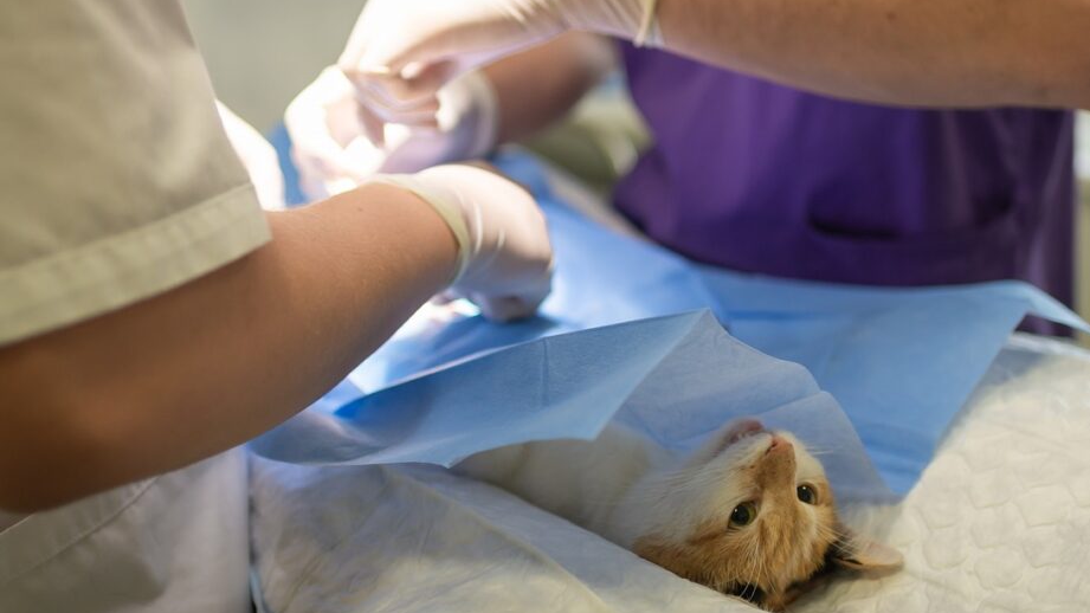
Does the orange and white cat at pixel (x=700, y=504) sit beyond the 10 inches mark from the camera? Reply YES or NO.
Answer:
YES
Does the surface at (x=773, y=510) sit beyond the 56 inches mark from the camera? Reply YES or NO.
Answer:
NO
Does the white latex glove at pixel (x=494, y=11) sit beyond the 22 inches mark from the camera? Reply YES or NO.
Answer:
YES
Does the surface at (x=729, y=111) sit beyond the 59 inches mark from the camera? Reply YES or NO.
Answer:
NO
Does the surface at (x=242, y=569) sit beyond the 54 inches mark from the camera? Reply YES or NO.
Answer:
NO
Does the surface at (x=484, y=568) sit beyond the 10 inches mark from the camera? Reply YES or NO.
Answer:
YES
